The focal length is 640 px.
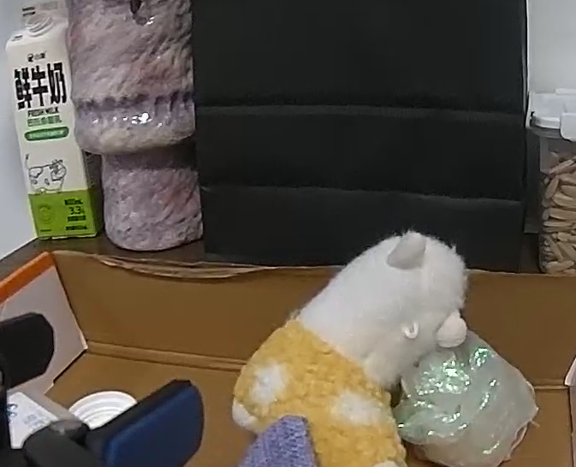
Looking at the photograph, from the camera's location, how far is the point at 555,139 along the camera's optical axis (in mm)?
402

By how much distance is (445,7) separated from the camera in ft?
1.294

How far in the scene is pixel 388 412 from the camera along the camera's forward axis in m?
0.240

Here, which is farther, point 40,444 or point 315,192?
point 315,192

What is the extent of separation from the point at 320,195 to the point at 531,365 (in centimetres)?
21.9

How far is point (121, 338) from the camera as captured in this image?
392 millimetres

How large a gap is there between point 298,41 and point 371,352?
0.267 meters

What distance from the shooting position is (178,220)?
1.848ft

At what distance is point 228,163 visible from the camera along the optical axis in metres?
0.499

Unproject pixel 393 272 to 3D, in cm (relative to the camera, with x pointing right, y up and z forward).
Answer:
(4.3, -1.6, 25.8)

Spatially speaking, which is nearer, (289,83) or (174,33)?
(289,83)

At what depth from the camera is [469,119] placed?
0.414 m

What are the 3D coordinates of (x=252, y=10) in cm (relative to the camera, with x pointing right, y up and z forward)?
(-3.1, 16.4, 45.3)

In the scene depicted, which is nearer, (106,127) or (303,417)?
(303,417)

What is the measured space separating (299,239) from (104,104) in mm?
198

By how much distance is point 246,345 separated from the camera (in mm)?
362

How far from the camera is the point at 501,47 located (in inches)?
15.21

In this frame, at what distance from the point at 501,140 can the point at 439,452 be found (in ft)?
0.776

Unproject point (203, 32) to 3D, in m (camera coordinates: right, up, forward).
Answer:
(-0.069, 0.153, 0.472)

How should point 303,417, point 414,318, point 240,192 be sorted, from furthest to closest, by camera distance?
point 240,192 > point 414,318 > point 303,417

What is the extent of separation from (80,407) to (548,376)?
24.8cm

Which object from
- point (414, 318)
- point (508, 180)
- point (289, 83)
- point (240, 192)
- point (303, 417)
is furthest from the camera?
point (240, 192)

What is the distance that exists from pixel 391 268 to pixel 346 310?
26mm
